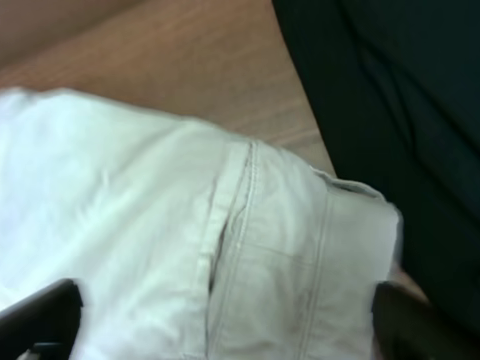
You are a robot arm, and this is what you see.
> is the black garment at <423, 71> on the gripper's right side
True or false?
true
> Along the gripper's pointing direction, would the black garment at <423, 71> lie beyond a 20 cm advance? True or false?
false
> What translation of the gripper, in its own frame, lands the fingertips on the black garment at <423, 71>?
right: 12.2 cm / up: 4.9 cm / forward: 14.0 cm
